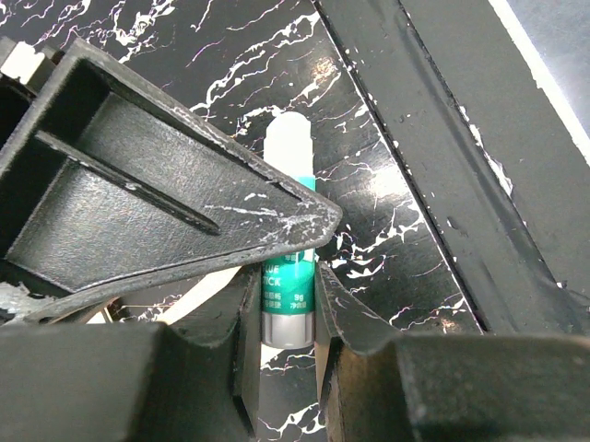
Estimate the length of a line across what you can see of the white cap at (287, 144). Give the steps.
Actual size ≈ 1.7 cm
Opposite edges: (264, 144), (312, 144)
Size in the image = 312 - 264 = 48 px
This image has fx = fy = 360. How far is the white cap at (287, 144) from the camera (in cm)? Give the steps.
Depth = focal length * actual size / size in the image = 360 * 1.7 / 48 = 12.8 cm
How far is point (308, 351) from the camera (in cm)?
35.2
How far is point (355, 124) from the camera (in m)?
0.334
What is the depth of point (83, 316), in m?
0.135
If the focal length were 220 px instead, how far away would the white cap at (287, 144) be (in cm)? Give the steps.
Depth = focal length * actual size / size in the image = 220 * 1.7 / 48 = 7.8 cm
